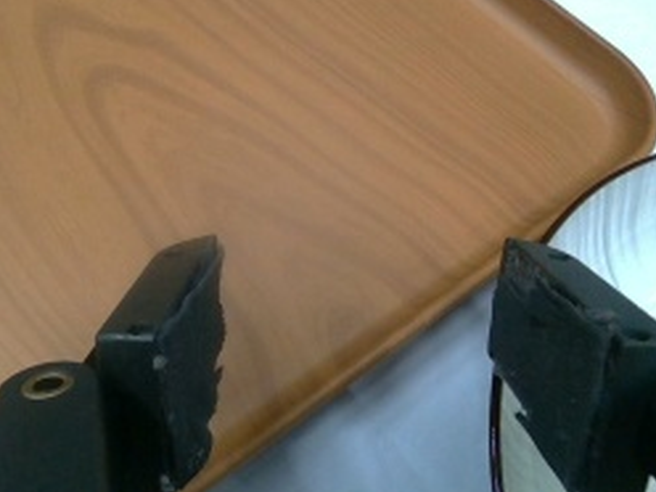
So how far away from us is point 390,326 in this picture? 144 mm
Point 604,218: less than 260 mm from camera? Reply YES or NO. YES
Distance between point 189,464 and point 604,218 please 113 mm
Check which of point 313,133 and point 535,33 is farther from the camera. point 535,33
